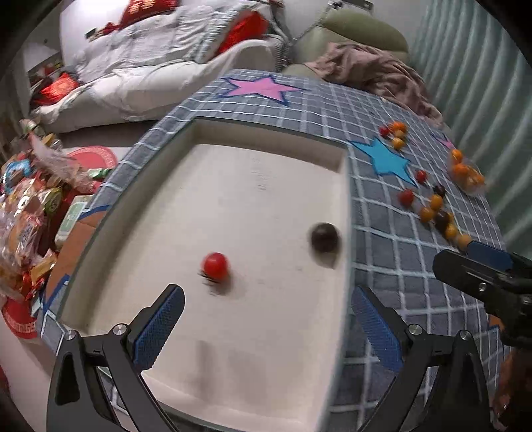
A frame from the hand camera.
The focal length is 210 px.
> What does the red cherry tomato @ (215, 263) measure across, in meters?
0.019 meters
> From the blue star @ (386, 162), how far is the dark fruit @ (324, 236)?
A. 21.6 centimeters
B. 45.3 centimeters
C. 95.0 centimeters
A
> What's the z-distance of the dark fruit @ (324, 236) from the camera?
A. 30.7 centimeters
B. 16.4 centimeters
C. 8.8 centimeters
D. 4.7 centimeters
B
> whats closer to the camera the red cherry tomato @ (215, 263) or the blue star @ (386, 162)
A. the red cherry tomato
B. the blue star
A
